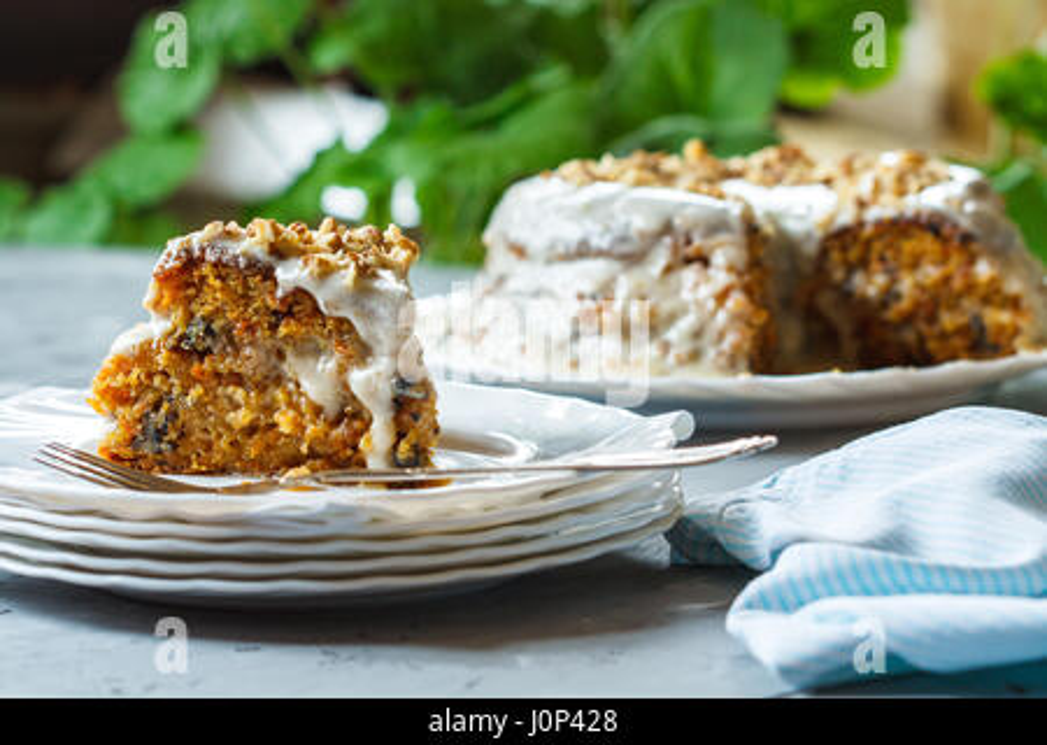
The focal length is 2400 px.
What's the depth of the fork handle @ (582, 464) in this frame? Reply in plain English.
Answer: Along the camera's viewing axis, the fork handle @ (582, 464) is 55.2cm out.
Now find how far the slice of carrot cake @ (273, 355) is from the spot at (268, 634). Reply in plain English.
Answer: Taking depth into account, the spot at (268, 634) and the slice of carrot cake @ (273, 355) are 10.4cm apart.
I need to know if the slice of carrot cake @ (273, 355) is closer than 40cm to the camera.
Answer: No.
